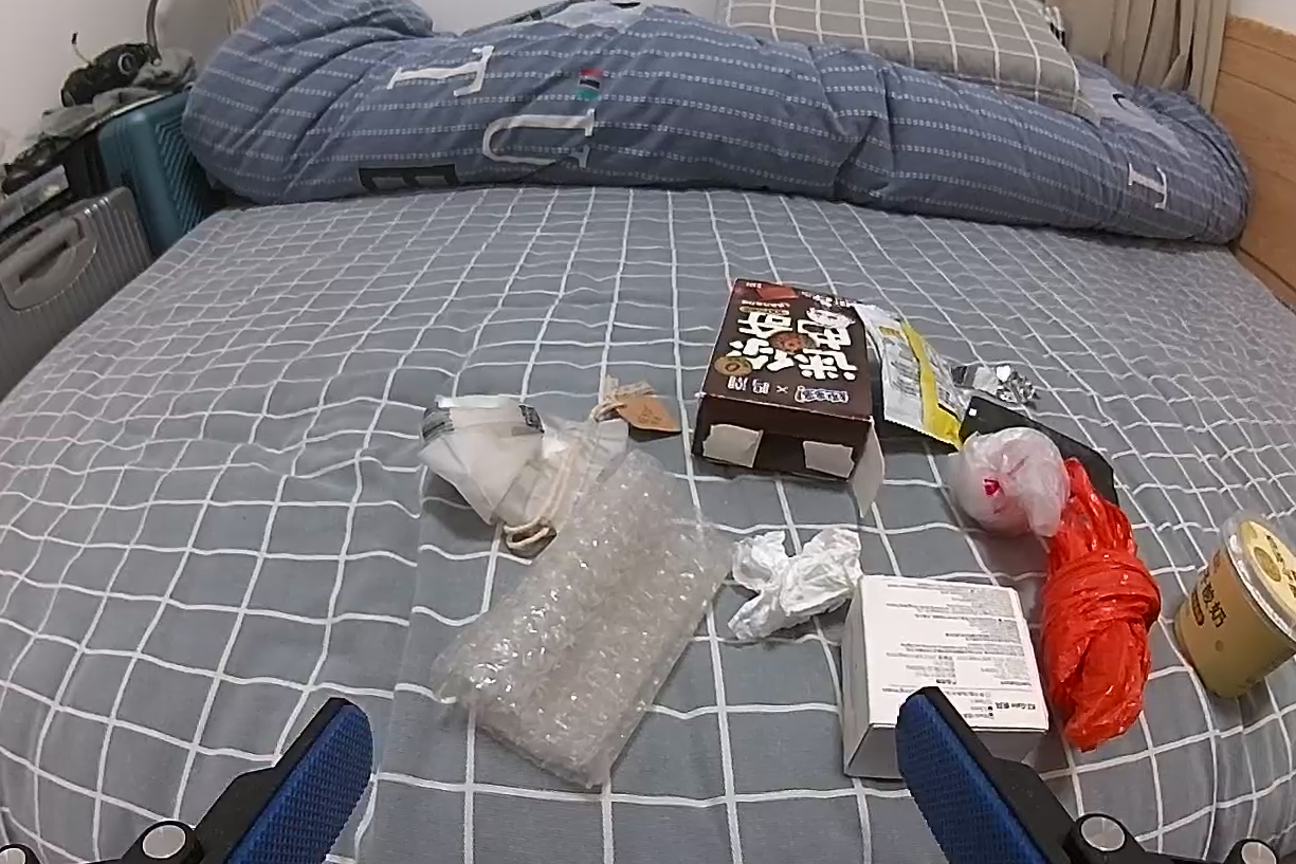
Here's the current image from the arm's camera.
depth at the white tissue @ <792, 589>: 10.2 inches.
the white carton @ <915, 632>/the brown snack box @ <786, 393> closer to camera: The white carton.
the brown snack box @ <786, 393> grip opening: 3.7 inches.
